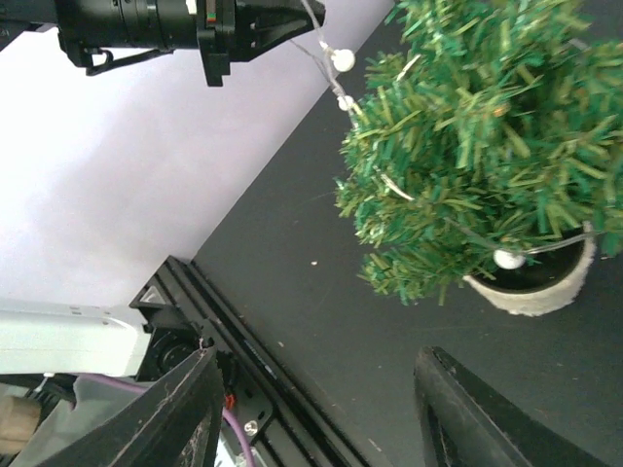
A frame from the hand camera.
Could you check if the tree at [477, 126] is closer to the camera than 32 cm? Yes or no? yes
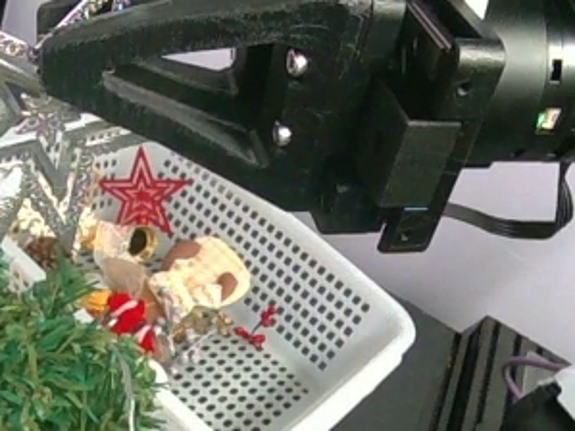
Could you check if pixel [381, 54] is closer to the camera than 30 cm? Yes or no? yes
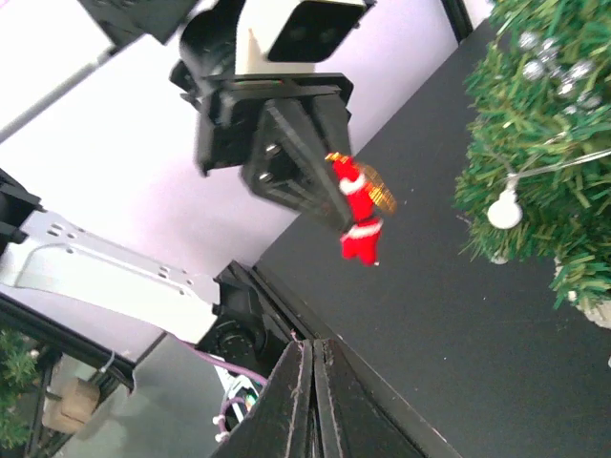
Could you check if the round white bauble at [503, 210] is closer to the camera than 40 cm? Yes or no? yes
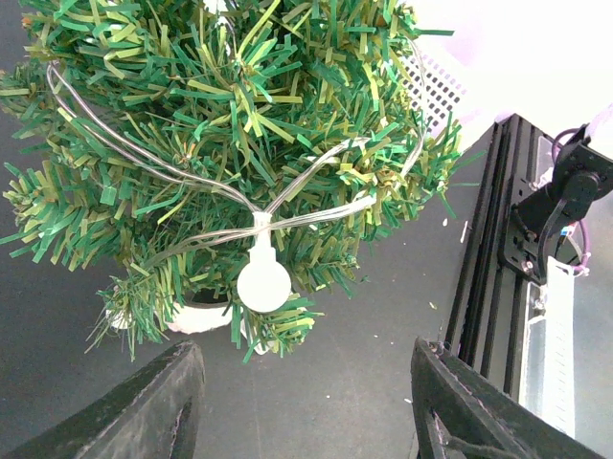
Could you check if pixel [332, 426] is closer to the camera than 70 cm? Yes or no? yes
